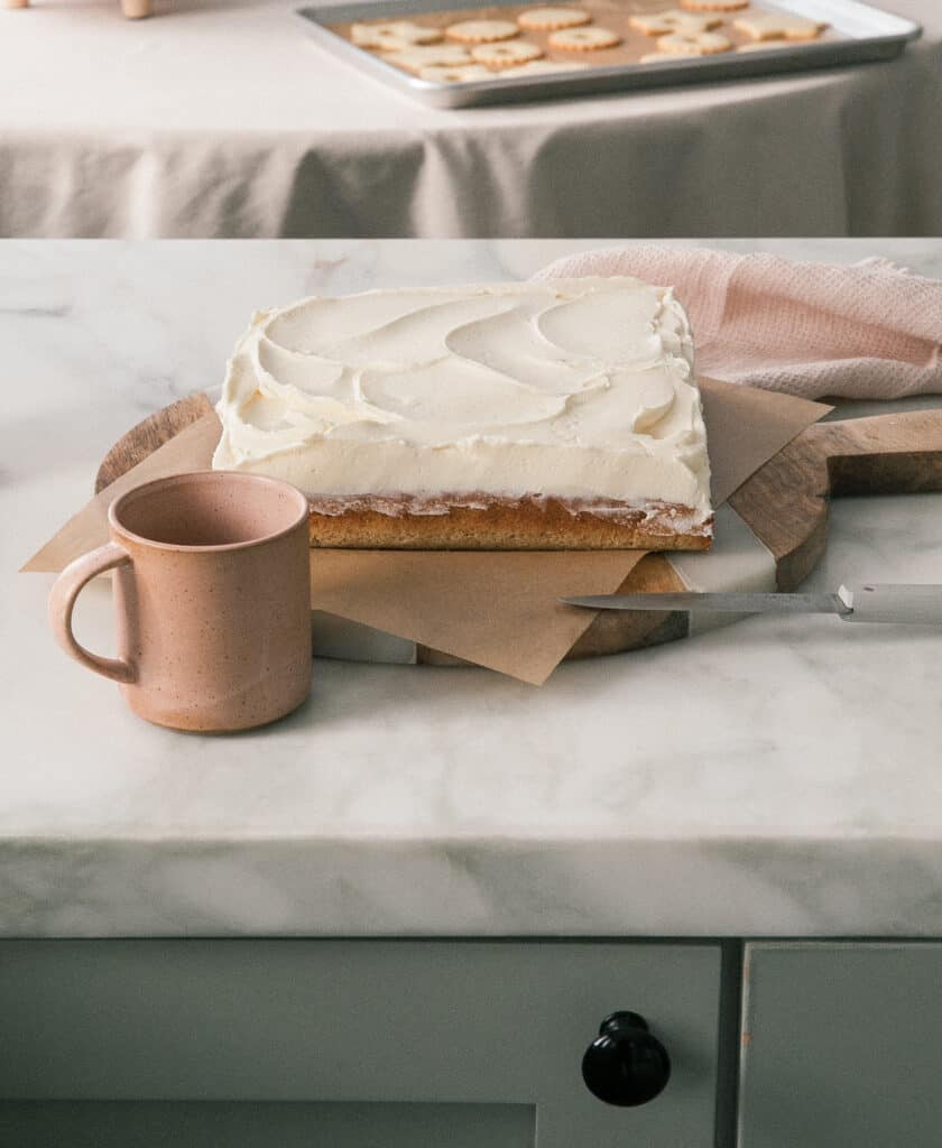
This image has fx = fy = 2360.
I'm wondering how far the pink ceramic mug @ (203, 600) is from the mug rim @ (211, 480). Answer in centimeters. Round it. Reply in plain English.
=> I get 8cm.
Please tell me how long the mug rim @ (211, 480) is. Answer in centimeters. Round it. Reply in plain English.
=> Estimated 8cm.
